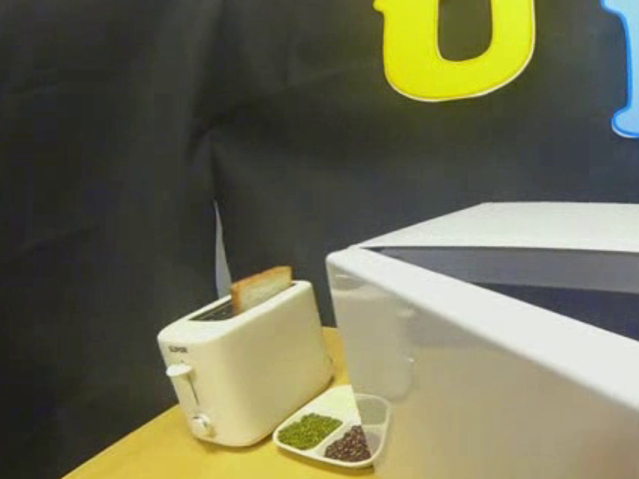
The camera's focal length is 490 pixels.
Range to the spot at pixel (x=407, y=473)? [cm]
About 30 centimeters
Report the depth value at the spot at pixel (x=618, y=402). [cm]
About 11 centimeters
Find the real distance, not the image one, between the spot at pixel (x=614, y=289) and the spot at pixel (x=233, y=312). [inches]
About 19 inches
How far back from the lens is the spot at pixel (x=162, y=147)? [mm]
About 1079 millimeters
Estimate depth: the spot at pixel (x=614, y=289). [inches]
About 10 inches
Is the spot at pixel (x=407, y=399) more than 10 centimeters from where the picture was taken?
Yep
